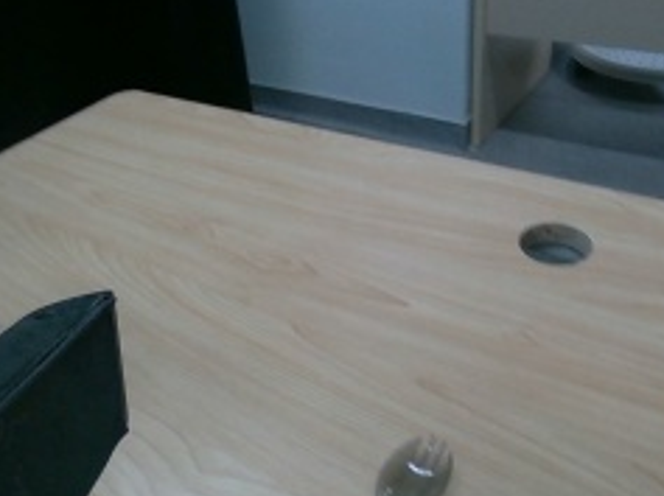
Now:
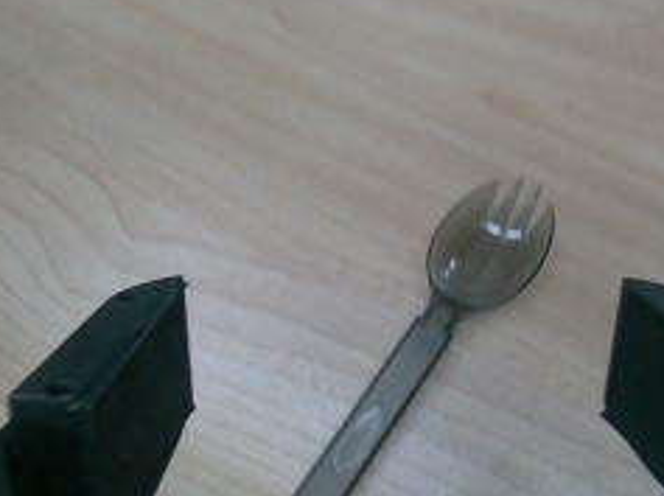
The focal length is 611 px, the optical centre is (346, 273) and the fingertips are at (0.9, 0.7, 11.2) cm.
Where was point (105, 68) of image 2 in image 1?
[187, 362]
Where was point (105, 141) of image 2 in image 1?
[186, 409]
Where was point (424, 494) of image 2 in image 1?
out of view
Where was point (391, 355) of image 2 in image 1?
out of view
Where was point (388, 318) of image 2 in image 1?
out of view
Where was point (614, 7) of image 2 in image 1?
[501, 321]
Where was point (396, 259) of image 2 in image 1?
[359, 486]
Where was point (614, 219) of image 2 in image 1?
[493, 461]
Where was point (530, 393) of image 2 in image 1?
out of view
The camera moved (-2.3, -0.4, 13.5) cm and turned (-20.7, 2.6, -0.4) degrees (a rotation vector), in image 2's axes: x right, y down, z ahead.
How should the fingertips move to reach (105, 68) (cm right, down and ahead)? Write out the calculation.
In image 1: (187, 362)
Lens distortion: small
With the camera's turn undone = (187, 362) rotated by (20.7, -2.6, 0.4) degrees = (155, 137)
Shift in y = 137 - 68 = 69 px
Pixels from centre = 137 - 273 = -136 px
Depth = (focal length * move down - pixels from centre * move ahead) / shift = (611 * (-0.4) - (-136) * 13.5) / 69 = (-244.4 - (-1836)) / 69 = 1591.6 / 69 = 23.1 cm
Right of the camera = (x - centre x) * depth / focal length = (105 - 346) * 23.1 / 611 = -9.1 cm
Down from the camera = (y - centre y) * depth / focal length = (68 - 273) * 23.1 / 611 = -7.8 cm
From the fingertips = (right, down, depth) - fingertips = (-9.1, -7.8, 23.1) - (0.9, 0.7, 11.2) = (-10.0, -8.5, 11.9) cm
Between the fingers? no
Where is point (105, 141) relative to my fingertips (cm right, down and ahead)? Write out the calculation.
In image 1: (186, 409)
Lens distortion: small
With the camera's turn undone = (186, 409) rotated by (20.7, -2.6, 0.4) degrees = (158, 185)
Shift in x = 158 - 105 = 53 px
Pixels from centre = 158 - 346 = -188 px
Depth = (focal length * move right - pixels from centre * move ahead) / shift = (611 * (-2.3) - (-188) * 13.5) / 53 = (-1405.3 - (-2538)) / 53 = 1132.7 / 53 = 21.4 cm
Right of the camera = (x - centre x) * depth / focal length = (105 - 346) * 21.4 / 611 = -8.4 cm
Down from the camera = (y - centre y) * depth / focal length = (141 - 273) * 21.4 / 611 = -4.6 cm
From the fingertips = (right, down, depth) - fingertips = (-8.4, -4.6, 21.4) - (0.9, 0.7, 11.2) = (-9.3, -5.3, 10.2) cm
Between the fingers? no
